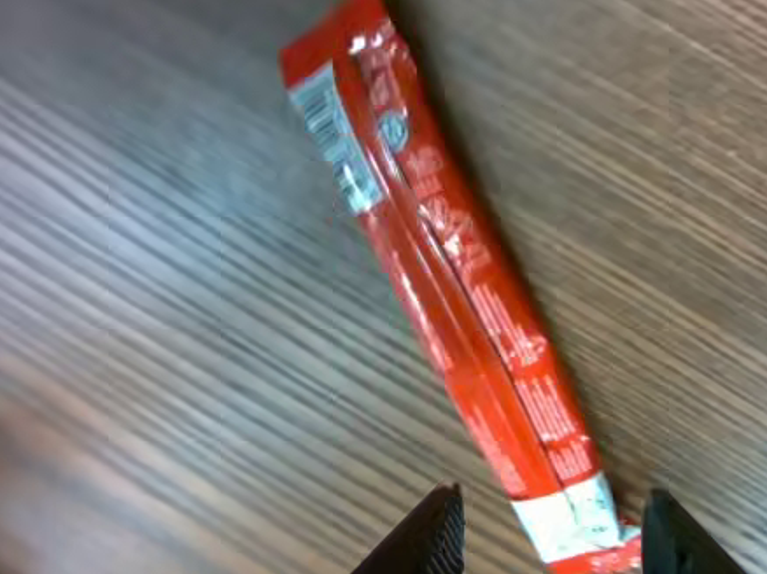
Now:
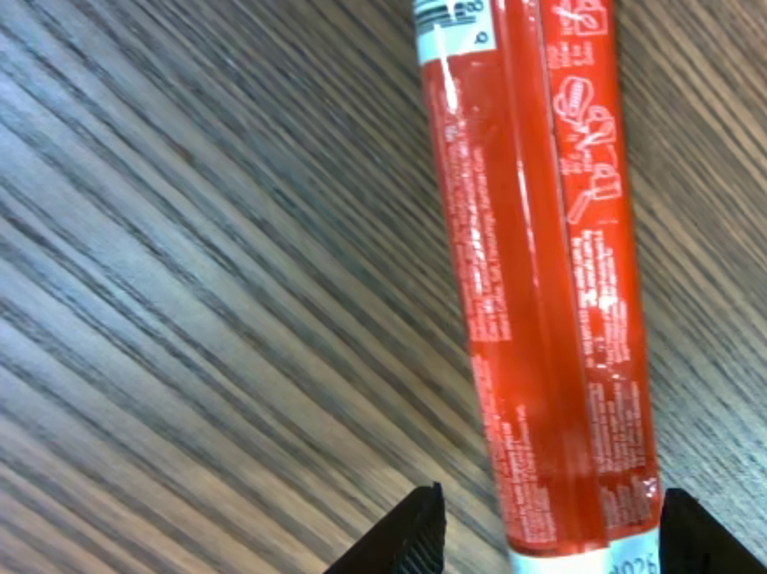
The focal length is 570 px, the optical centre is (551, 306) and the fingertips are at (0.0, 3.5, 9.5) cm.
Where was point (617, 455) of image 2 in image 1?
[552, 429]
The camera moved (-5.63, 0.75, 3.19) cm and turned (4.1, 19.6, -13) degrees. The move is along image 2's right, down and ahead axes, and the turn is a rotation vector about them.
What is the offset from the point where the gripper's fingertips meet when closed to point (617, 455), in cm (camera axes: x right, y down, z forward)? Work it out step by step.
In image 1: (552, 429)
Lens distortion: small
With the camera's turn undone = (552, 429) rotated by (-4.1, -19.6, 13) degrees = (313, 456)
Shift in x = 313 - 617 = -304 px
Pixels from centre = 313 - 551 = -238 px
Depth = (focal length × move right - pixels from centre × move ahead) / shift = (570 × (-5.63) - (-238) × 3.19) / (-304) = (-3209.1 - (-759.22)) / (-304) = -2449.88 / (-304) = 8.1 cm
Right of the camera = (x - centre x) × depth / focal length = (617 - 551) × 8.1 / 570 = 0.9 cm
Down from the camera = (y - centre y) × depth / focal length = (455 - 306) × 8.1 / 570 = 2.1 cm
Offset = (right, down, depth) - fingertips = (0.9, 2.1, 8.1) - (0.0, 3.5, 9.5) = (0.9, -1.4, -1.4) cm
Between the fingers? no
